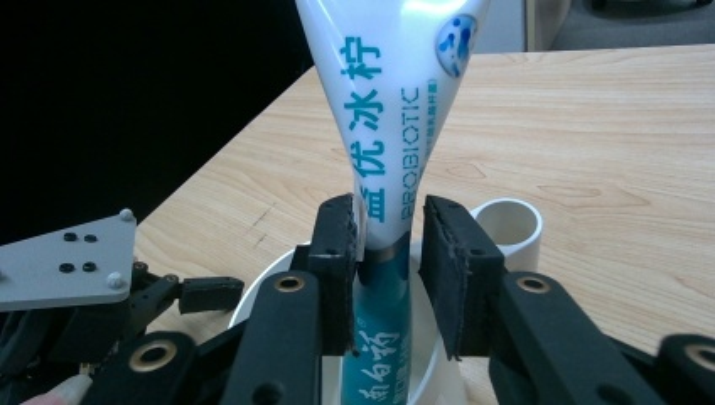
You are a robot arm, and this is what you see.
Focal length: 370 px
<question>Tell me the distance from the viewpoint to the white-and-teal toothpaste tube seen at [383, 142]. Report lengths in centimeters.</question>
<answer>8.0 centimeters.</answer>
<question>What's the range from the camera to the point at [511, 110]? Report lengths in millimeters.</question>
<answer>320 millimeters.</answer>
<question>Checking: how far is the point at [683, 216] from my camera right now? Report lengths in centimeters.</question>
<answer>20.4 centimeters.</answer>
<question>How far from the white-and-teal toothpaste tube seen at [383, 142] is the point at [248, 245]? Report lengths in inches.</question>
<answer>9.8 inches.</answer>
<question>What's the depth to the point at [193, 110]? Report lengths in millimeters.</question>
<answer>1359 millimeters.</answer>
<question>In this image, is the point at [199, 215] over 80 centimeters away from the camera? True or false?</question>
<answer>False.</answer>
